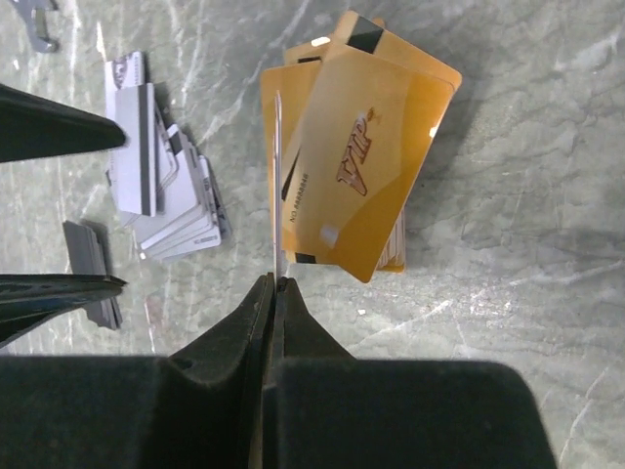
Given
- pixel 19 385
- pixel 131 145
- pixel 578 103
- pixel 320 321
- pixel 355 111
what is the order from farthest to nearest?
pixel 131 145
pixel 320 321
pixel 355 111
pixel 578 103
pixel 19 385

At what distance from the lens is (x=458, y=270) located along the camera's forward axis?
0.175 m

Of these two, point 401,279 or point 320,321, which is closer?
point 401,279

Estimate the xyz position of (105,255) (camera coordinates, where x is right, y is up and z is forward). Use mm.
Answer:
(-187, -19, 374)

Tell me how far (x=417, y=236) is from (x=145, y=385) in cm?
16.2

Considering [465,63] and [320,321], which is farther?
[320,321]

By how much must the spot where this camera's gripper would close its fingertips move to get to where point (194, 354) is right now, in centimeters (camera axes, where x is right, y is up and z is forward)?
(-1.0, -0.4, -7.0)

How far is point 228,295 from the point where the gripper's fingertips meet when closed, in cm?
13.5

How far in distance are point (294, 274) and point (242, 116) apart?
0.297ft

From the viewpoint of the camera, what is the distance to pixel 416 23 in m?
0.163

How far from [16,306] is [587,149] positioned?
0.199 meters

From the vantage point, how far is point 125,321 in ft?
1.248

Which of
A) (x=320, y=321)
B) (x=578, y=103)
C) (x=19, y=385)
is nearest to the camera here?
(x=19, y=385)

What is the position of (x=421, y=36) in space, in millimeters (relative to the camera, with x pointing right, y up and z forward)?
(41, 76, 163)

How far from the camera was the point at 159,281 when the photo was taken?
0.325 meters

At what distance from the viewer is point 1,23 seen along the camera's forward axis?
40.9cm

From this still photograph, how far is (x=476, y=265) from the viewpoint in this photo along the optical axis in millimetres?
170

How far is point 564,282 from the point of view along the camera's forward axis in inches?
5.98

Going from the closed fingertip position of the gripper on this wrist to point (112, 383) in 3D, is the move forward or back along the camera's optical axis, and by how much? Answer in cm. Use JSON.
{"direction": "back", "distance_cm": 11.8}

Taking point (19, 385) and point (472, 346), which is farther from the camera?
point (472, 346)

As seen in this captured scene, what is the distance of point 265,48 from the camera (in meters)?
0.210

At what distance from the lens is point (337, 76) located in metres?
0.169

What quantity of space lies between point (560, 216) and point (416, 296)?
0.066m

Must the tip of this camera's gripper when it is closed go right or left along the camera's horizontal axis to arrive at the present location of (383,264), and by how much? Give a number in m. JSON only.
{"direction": "right", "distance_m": 0.043}

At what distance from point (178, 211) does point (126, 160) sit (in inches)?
2.46

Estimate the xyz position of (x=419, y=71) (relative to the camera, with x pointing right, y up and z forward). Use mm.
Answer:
(37, 57, 149)

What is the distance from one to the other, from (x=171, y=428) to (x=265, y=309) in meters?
0.072
